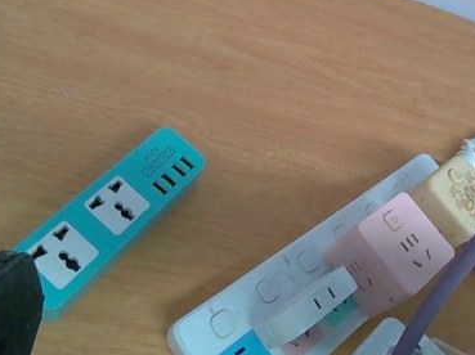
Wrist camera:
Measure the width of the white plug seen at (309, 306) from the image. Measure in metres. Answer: The estimated width of the white plug seen at (309, 306) is 0.02 m.
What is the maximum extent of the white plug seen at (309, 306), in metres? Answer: The real-world length of the white plug seen at (309, 306) comes to approximately 0.07 m.
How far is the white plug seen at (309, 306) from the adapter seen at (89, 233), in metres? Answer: The distance from the white plug seen at (309, 306) to the adapter seen at (89, 233) is 0.15 m.
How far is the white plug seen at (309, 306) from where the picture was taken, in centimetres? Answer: The distance from the camera to the white plug seen at (309, 306) is 30 cm.
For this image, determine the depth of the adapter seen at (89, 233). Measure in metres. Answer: The range from the camera to the adapter seen at (89, 233) is 0.34 m.
